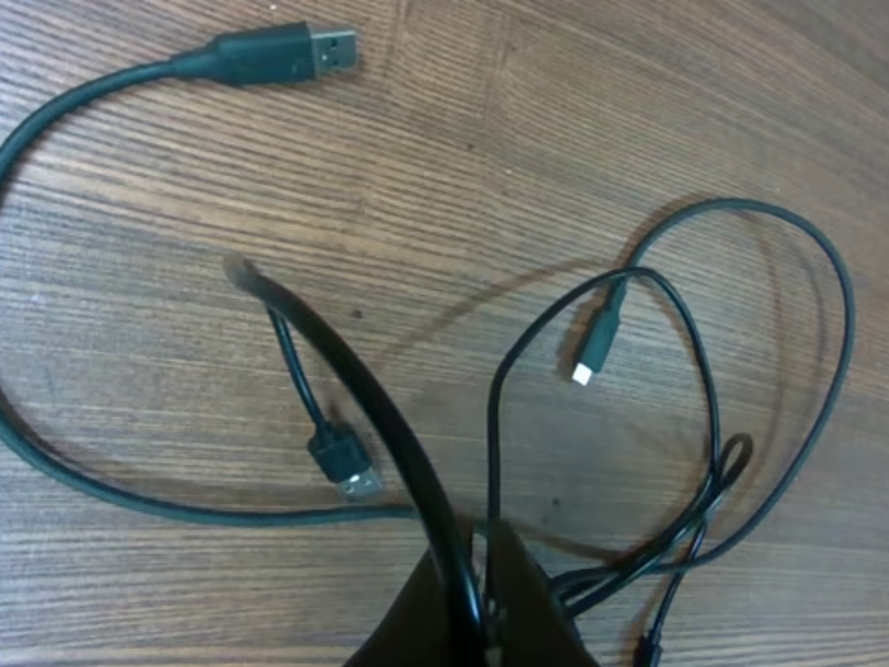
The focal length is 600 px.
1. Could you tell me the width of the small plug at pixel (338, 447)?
It measures about 1.4 centimetres.
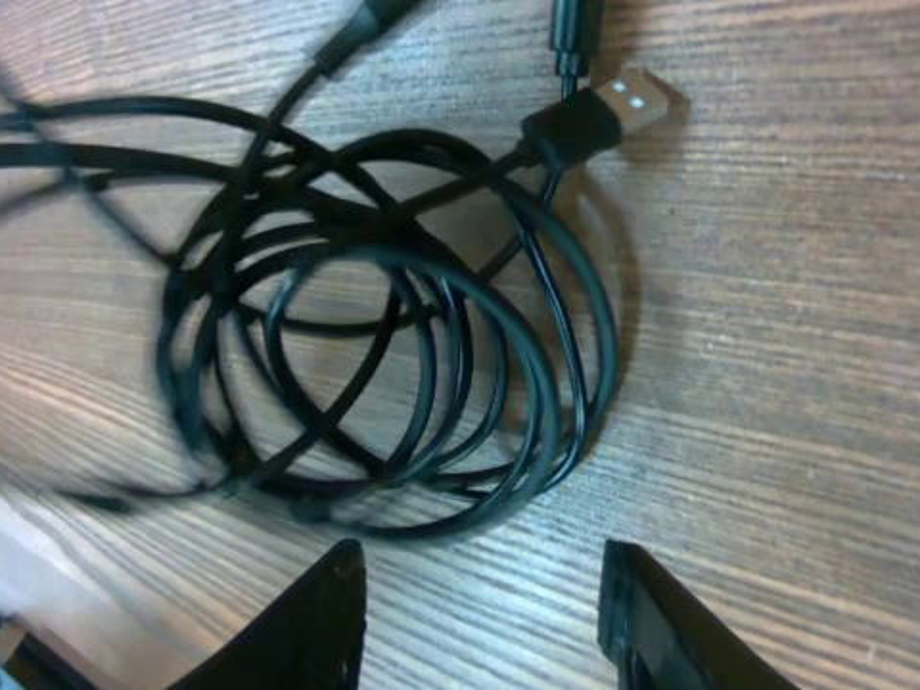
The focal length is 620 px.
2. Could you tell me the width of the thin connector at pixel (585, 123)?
It measures about 1.3 centimetres.
